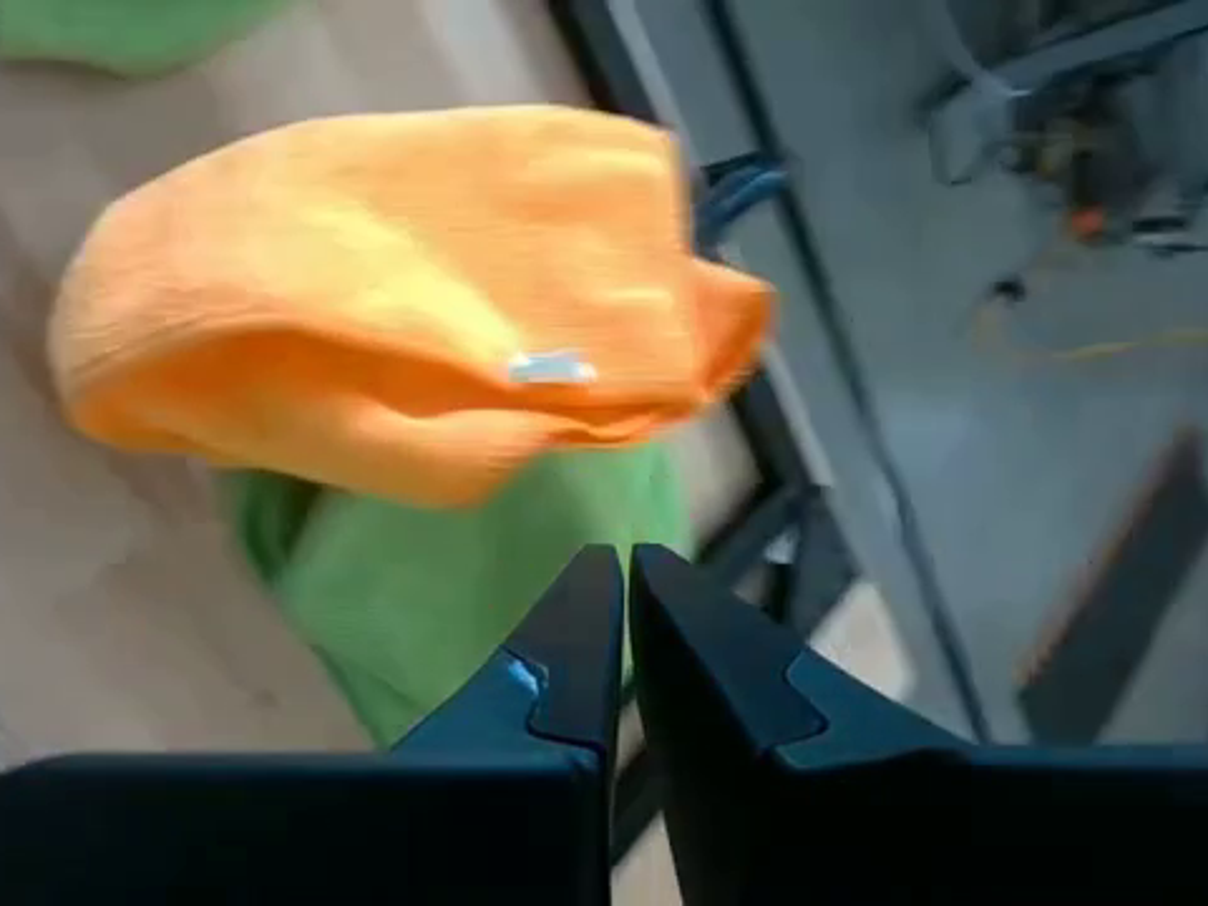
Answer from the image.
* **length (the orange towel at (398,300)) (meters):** 0.197
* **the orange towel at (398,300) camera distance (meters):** 0.221
